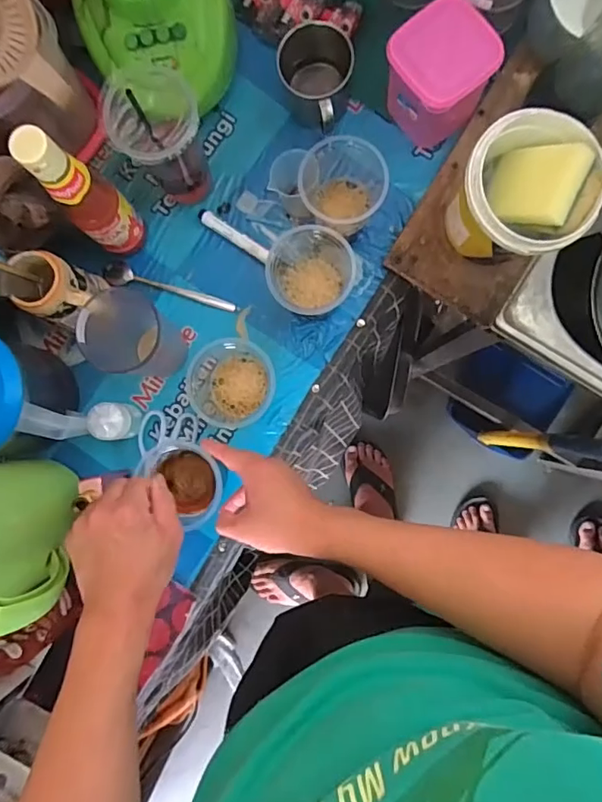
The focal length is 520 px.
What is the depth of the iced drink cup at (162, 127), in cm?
56.4
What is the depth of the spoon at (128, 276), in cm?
64.3
